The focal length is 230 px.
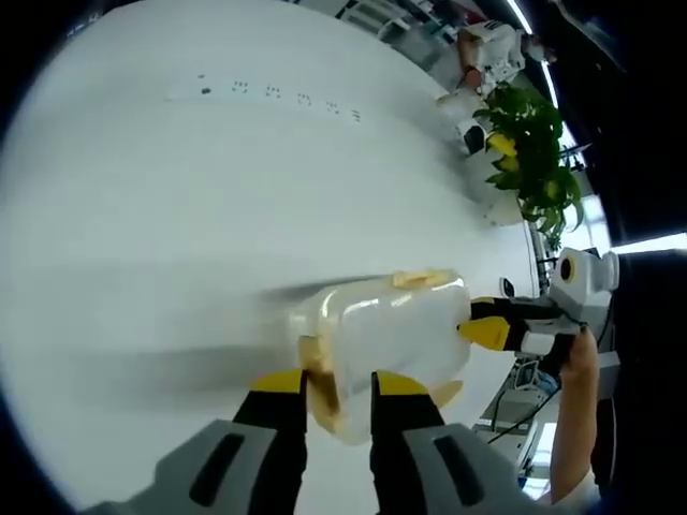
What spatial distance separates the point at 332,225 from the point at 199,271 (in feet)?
0.426

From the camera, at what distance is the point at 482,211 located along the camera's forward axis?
466 mm

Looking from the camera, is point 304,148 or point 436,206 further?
point 436,206

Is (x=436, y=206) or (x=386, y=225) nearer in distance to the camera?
(x=386, y=225)

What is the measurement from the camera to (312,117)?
0.765 feet

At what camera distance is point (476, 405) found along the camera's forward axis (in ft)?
1.113

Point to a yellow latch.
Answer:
[318,376]

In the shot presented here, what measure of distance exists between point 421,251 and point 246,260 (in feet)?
0.734

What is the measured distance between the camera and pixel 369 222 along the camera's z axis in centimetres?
24.9

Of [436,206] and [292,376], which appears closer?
[292,376]

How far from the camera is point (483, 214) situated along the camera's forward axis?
1.528 feet

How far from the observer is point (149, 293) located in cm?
12.0

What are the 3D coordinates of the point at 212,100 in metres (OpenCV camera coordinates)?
(-0.137, -0.177, 0.164)

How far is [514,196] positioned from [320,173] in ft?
1.457

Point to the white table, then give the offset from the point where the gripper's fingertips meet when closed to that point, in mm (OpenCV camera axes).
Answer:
(215,193), offset (-100, -110, 36)

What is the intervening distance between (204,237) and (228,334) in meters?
0.076

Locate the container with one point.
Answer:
(381, 343)

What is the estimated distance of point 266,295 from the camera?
173mm

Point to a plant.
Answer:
(531,161)

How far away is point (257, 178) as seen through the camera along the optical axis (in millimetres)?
184

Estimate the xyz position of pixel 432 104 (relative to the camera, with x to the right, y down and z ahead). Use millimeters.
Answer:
(272, -475, 500)
